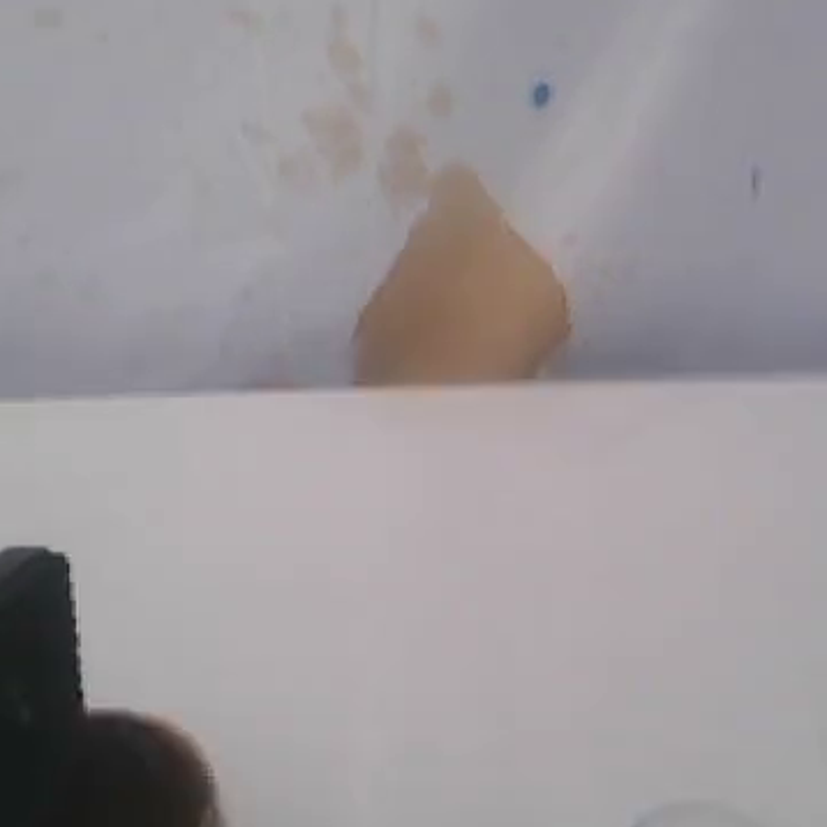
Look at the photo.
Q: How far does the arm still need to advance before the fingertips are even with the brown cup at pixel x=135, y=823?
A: 4.2in.
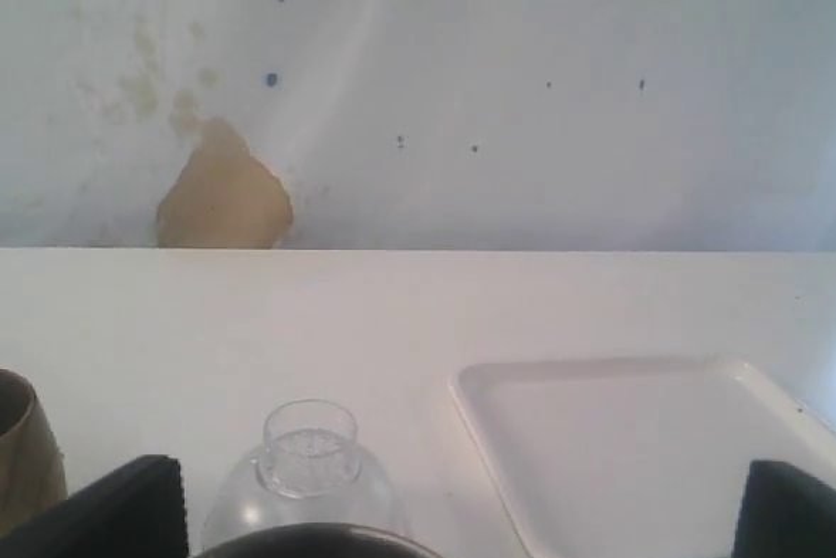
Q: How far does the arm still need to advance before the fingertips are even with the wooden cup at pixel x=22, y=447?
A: 5.3in.
